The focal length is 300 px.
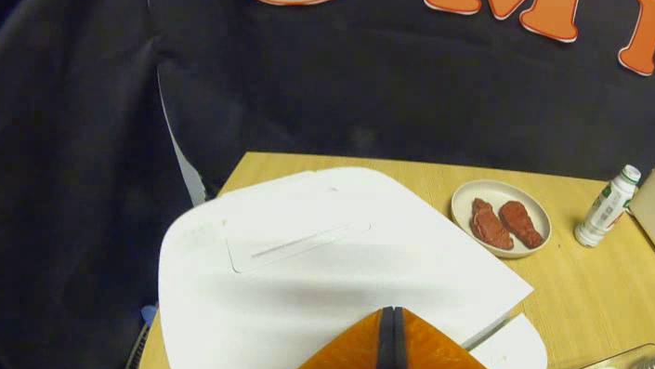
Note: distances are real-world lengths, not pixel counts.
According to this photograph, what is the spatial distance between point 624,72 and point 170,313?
988 mm

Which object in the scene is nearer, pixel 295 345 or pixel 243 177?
pixel 295 345

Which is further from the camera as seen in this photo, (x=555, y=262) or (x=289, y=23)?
(x=289, y=23)

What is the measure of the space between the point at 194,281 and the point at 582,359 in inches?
19.07

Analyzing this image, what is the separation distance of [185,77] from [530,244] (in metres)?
0.930

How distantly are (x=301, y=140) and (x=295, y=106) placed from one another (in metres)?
0.106

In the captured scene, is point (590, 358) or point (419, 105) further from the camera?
point (419, 105)

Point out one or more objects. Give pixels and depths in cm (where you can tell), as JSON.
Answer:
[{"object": "control panel", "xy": [512, 350]}, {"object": "rice cooker", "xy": [317, 276], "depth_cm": 20.2}, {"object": "small bottle", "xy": [607, 195], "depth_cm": 34.4}, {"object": "wooden table", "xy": [614, 295], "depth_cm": 29.4}]

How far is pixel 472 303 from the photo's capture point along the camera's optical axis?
0.162 m

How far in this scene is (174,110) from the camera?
78.3 cm

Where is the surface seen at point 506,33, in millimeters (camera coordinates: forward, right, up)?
(468, 353, 374)

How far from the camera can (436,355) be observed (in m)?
0.094

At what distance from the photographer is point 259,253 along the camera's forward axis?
227 millimetres

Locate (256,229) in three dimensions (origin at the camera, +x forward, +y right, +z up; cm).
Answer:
(25.1, -6.2, -4.3)

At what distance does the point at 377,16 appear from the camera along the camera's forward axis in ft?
1.696

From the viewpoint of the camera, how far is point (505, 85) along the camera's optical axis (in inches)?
21.39

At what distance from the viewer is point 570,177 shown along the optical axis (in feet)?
1.999

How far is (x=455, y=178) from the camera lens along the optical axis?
60.2 cm
